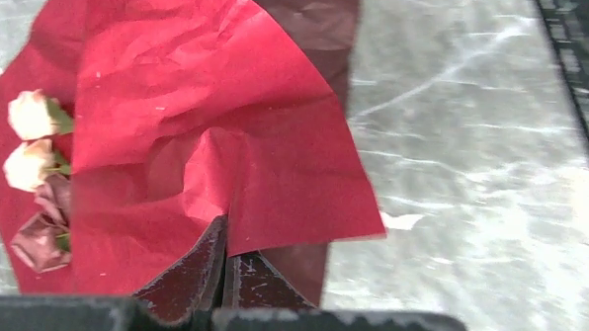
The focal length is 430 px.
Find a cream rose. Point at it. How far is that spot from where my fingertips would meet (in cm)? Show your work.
Where the fingertips would meet: pixel (232, 227), depth ≈ 14.9 cm
Cream rose: pixel (31, 160), depth ≈ 36.4 cm
Forward = object depth - fingertip depth = 36.4 - 14.9 = 21.5 cm
Right of the fingertips ≈ -18.1 cm
Down from the fingertips ≈ -3.2 cm
Distance = √(forward² + right² + down²) = √(21.5² + (-18.1)² + (-3.2)²) = 28.3 cm
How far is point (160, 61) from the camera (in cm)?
33.0
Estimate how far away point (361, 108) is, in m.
0.302
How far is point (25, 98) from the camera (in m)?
0.364
